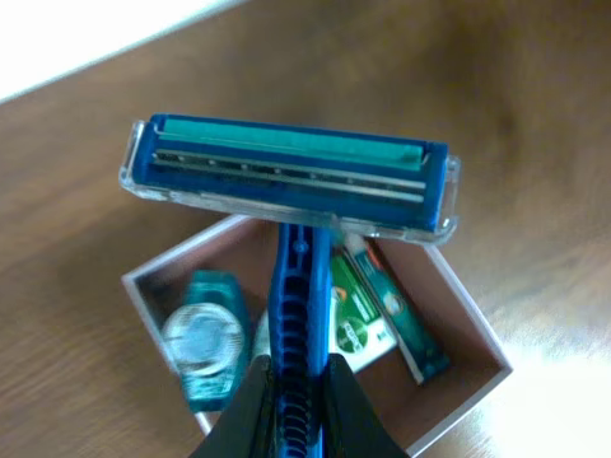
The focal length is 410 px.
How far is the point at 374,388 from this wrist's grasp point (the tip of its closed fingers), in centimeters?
28.0

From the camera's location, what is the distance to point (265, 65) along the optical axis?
0.424 m

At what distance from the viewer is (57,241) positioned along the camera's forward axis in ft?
1.153

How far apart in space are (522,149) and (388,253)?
0.203 meters

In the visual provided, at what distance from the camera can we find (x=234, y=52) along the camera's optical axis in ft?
1.389

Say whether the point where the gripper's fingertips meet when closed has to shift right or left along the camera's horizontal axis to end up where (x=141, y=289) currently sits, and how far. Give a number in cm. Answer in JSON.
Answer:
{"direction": "left", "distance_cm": 11.1}

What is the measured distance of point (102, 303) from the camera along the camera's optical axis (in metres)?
0.343

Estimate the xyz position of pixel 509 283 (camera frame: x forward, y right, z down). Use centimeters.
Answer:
(39.6, 19.6, 5.2)

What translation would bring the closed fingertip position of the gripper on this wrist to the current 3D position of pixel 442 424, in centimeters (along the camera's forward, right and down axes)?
(17.5, 9.1, 9.5)

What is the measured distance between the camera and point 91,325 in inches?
13.29

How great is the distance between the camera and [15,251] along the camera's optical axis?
34.5 centimetres

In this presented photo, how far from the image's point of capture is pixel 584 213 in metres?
0.428

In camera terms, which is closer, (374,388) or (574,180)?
(374,388)

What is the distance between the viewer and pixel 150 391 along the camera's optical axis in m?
0.331

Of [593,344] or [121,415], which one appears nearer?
[121,415]

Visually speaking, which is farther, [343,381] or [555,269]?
[555,269]

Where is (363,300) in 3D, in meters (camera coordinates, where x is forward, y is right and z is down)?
(0.343, 0.048, 0.060)

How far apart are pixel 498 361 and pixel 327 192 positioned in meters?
0.274

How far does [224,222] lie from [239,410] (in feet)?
0.736

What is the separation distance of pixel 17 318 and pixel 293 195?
0.358 m

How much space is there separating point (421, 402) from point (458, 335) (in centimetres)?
6.1

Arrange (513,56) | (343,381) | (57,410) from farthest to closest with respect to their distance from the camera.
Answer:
(513,56) > (57,410) > (343,381)

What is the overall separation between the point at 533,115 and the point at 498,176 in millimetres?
92

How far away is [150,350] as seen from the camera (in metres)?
0.338

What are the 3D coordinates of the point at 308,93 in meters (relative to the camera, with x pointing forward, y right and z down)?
(0.422, 0.003, -0.138)

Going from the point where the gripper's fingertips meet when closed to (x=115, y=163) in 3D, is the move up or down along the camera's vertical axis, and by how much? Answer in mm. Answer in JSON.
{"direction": "up", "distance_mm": 94}

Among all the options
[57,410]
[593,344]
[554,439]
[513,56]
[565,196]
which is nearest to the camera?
[57,410]
